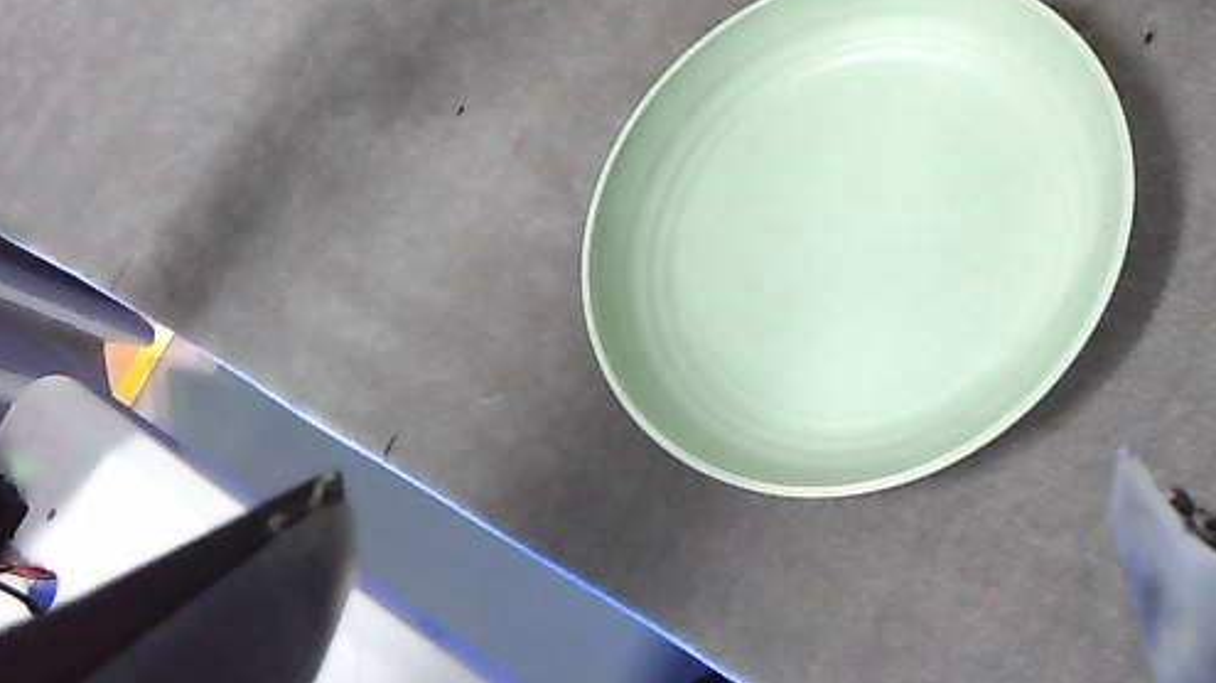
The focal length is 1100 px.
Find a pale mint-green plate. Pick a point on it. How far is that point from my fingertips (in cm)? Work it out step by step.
Where the fingertips would meet: at (743, 502), depth ~ 13.4 cm
Pale mint-green plate: at (858, 237), depth ~ 39.7 cm
Forward = object depth - fingertip depth = 39.7 - 13.4 = 26.3 cm
Right of the fingertips ~ 4.1 cm
Down from the fingertips ~ -4.5 cm
Straight-line distance = sqrt(forward**2 + right**2 + down**2) = sqrt(26.3**2 + 4.1**2 + (-4.5)**2) = 27.0 cm
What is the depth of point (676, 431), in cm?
38.6
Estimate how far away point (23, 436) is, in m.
0.551
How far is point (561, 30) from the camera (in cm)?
50.4
